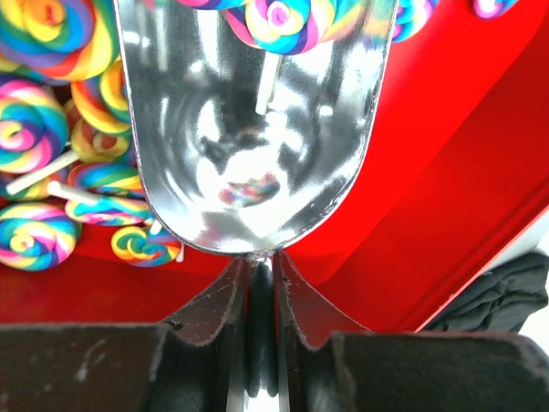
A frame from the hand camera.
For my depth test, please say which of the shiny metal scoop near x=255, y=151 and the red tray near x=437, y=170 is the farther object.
I think the red tray.
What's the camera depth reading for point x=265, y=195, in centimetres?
The camera is 10.5 centimetres from point x=265, y=195.
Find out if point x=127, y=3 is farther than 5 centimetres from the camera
Yes
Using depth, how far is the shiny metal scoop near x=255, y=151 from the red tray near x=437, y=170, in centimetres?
That's roughly 11.1 centimetres.
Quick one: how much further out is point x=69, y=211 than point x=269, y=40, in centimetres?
Approximately 4.0 centimetres.
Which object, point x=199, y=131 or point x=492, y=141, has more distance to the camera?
The more distant is point x=492, y=141.
